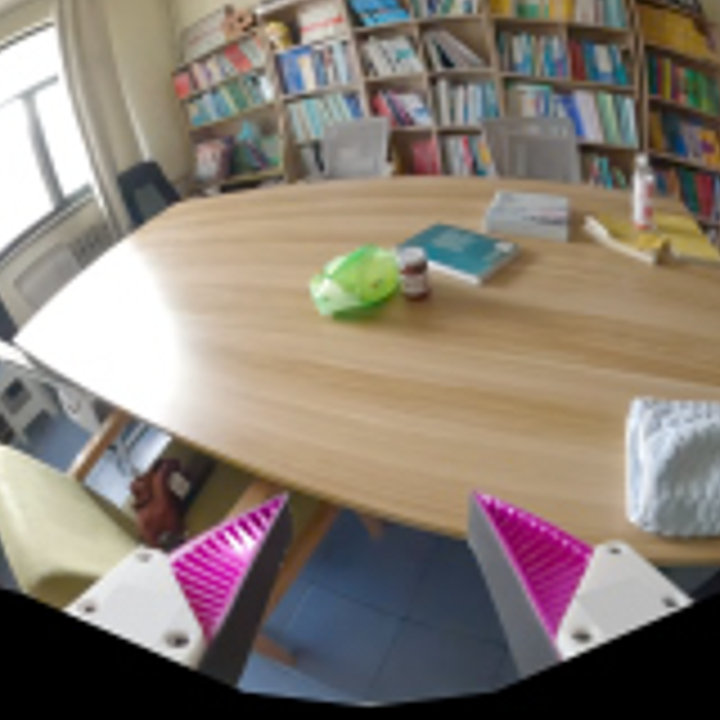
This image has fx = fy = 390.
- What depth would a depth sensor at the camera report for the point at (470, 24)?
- 148.8 cm.
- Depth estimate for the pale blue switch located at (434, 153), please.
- Not in the image.
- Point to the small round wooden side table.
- Small round wooden side table not visible.
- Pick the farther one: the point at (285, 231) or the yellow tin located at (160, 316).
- Not found.
